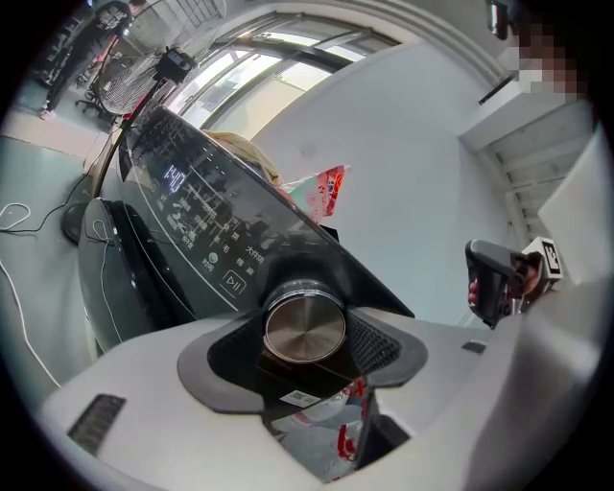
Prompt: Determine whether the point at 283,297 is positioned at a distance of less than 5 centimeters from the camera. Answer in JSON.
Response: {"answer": false}

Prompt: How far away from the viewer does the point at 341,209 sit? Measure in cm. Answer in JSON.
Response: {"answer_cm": 84.6}

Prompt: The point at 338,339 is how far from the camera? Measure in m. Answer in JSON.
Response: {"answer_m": 0.101}

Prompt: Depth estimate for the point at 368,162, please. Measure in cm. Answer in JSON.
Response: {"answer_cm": 81.6}

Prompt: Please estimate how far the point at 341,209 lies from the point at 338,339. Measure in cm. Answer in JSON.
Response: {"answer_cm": 81.6}

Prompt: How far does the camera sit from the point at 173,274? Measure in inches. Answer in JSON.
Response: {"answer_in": 4.4}

